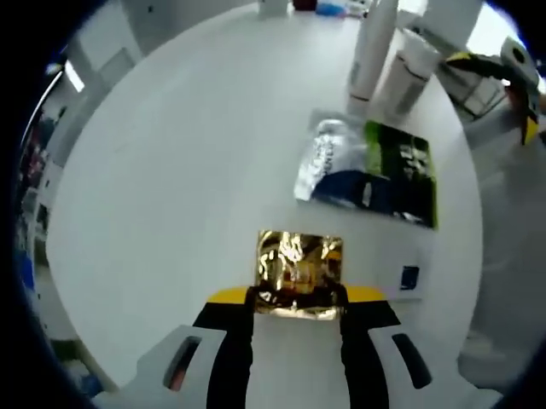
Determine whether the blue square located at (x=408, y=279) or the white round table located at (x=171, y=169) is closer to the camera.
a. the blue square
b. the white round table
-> a.
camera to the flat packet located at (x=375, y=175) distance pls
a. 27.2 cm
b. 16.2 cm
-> b.
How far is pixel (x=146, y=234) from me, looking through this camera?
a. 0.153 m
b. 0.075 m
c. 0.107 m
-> a.
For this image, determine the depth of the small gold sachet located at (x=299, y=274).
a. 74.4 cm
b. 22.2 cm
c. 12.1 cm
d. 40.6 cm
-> c.
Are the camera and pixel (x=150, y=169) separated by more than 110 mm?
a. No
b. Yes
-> b.
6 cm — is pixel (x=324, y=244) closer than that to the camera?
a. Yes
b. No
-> b.
